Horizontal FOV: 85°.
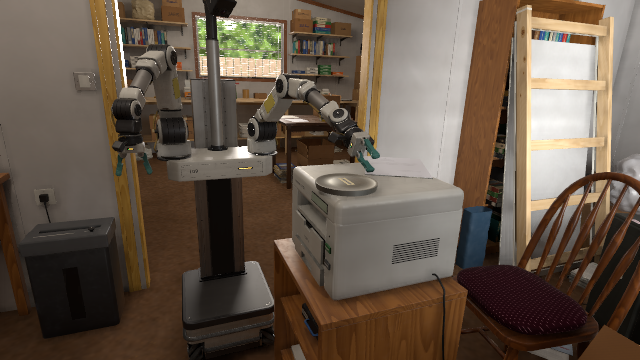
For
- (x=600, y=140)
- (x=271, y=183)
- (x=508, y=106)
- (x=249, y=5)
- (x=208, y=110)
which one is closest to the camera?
(x=208, y=110)

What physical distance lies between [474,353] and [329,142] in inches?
123.71

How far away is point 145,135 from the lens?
547.0 centimetres

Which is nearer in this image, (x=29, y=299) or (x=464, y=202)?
(x=29, y=299)

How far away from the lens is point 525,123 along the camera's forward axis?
2.127m

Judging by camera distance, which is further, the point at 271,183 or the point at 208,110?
the point at 271,183

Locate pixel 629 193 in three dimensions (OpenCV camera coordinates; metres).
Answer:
(2.189, 0.095, 2.480)

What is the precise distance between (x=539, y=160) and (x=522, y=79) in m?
0.609

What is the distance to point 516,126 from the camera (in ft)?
7.208

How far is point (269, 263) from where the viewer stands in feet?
7.971

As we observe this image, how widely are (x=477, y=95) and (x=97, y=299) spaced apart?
2596 mm

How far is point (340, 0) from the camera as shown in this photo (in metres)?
5.597

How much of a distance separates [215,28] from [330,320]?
3.940 feet

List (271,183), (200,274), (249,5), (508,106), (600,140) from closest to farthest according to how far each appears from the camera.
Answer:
(200,274)
(508,106)
(600,140)
(271,183)
(249,5)

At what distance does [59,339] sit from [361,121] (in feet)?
6.669

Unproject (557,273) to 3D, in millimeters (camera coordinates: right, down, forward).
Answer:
(1638, 645, 2418)

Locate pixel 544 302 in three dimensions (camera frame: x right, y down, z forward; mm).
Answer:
(795, 434, 1243)

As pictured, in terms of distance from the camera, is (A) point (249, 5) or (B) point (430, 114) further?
(A) point (249, 5)

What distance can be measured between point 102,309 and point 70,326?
0.156 meters

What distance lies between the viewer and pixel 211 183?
5.412 ft

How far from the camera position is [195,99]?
153.0 centimetres

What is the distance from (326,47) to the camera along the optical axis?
5980mm

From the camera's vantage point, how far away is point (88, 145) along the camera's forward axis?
179.6cm
